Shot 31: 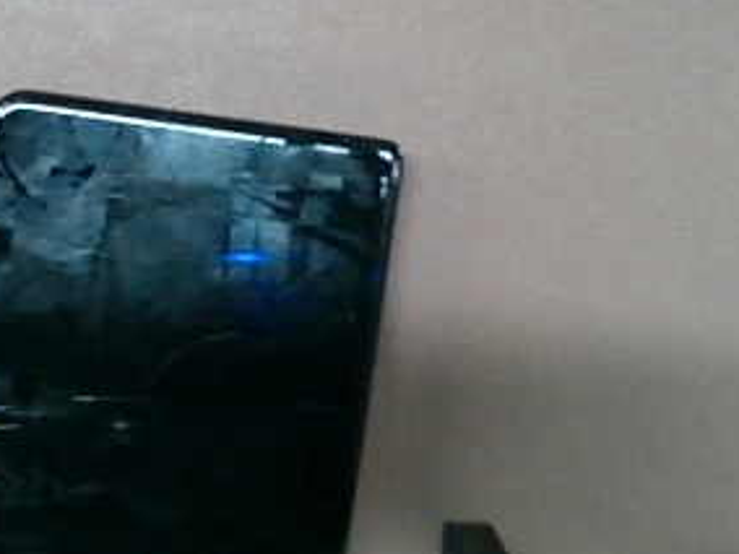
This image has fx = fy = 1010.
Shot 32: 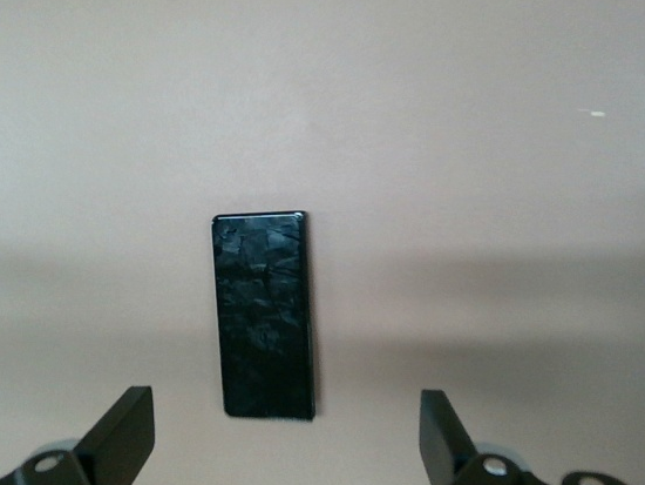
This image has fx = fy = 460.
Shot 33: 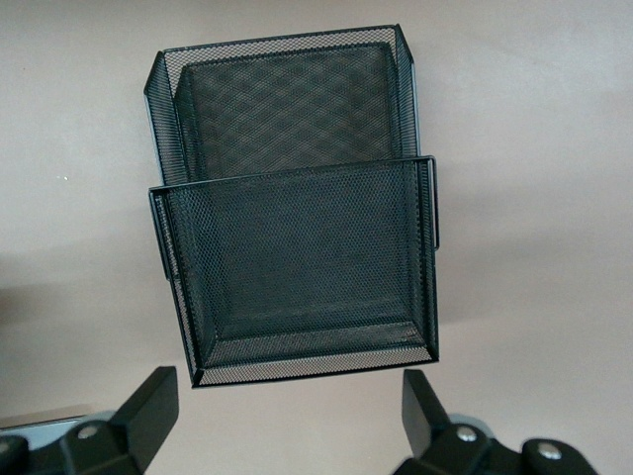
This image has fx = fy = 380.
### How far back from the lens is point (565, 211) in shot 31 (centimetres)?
18.3 cm

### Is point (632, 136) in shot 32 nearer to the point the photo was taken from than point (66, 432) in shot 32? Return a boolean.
true

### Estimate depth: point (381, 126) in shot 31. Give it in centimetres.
17.8 cm

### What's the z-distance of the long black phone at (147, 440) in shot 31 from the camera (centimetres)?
16.7 cm

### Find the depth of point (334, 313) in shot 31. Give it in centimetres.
16.9 cm

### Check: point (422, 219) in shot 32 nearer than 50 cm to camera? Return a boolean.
true

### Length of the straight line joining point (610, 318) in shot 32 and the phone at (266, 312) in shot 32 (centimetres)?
24.0 cm

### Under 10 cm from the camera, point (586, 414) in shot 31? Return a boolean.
false

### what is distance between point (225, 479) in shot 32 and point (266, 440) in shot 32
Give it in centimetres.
5.2 cm

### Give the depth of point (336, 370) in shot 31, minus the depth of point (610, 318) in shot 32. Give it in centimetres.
-13.6 cm

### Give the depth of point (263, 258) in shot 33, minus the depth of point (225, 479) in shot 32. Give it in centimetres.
11.7 cm

